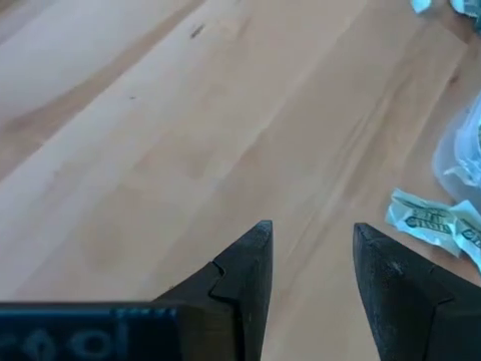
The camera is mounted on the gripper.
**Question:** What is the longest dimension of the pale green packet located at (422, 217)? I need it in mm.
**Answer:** 48

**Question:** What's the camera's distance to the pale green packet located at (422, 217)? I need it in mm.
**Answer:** 214

